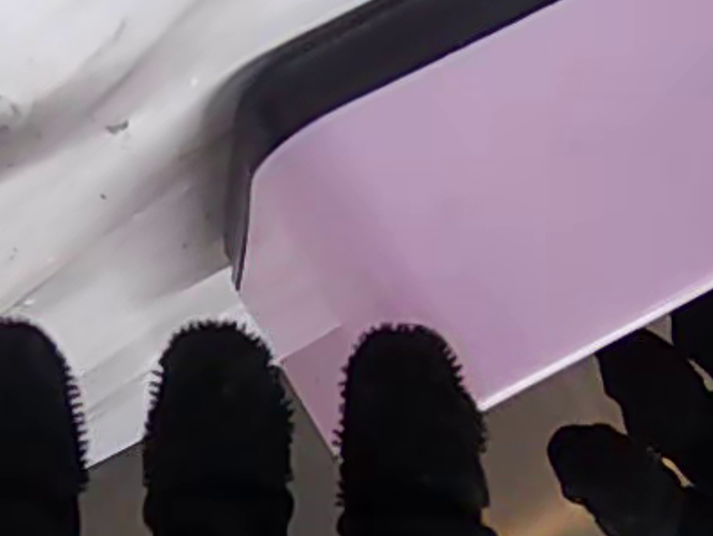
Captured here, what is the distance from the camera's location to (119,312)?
28.8cm

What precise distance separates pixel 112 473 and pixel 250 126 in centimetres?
37.9

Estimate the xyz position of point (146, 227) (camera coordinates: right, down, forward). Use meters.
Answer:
(-0.052, -0.010, 0.238)

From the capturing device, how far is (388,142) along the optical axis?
0.614 ft

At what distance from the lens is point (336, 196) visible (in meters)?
0.186

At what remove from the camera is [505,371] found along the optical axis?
0.613ft

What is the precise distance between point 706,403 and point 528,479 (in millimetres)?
309

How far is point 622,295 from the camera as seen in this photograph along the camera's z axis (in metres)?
0.193

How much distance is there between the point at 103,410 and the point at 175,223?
185mm

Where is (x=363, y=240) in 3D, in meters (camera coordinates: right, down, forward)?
(0.000, -0.005, 0.185)

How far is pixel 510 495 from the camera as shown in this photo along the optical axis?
1.827 feet

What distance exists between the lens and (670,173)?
199 mm

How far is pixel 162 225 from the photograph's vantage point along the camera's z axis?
0.240 m

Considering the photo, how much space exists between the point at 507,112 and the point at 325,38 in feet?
0.120

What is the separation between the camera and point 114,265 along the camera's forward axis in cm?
24.9

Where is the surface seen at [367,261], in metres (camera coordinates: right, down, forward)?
(0.001, -0.001, 0.186)

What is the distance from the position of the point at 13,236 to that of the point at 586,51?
11.7 centimetres
